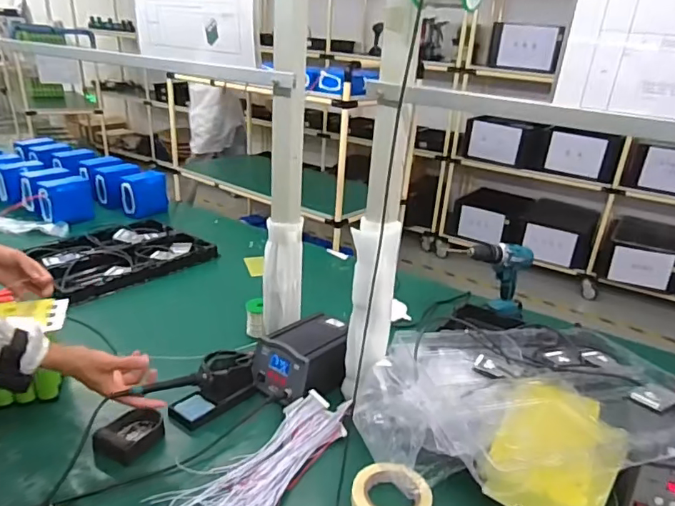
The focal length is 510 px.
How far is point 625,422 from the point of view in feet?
2.733

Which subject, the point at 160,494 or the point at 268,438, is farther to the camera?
the point at 268,438

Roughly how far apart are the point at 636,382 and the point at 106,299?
1.185m

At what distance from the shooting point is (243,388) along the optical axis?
0.928 m

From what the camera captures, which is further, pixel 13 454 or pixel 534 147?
pixel 534 147

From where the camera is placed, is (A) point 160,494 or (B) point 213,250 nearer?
(A) point 160,494

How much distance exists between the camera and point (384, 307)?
0.845 meters

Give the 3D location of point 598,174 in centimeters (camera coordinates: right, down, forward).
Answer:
(132.5, -39.3, 259.7)

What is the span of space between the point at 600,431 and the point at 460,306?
44.7cm

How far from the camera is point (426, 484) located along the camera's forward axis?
2.415 ft

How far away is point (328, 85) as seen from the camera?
2.009 metres

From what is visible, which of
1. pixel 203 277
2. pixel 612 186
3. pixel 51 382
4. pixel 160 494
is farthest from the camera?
pixel 612 186

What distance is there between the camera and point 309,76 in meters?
2.020

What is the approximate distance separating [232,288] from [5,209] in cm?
83.9

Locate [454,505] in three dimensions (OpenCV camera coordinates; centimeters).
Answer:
(17.1, 36.8, 71.3)

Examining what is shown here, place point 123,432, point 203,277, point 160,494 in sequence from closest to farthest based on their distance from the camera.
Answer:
point 160,494 < point 123,432 < point 203,277

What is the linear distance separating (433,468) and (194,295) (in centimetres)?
94.8

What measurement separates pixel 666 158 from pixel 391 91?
2221 mm

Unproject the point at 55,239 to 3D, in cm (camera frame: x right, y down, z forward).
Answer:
(-82.6, -3.4, 151.7)

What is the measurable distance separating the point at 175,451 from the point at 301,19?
717mm

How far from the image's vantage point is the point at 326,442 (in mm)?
805

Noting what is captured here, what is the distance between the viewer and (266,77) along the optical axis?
33.95 inches

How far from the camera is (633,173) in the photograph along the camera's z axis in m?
2.482
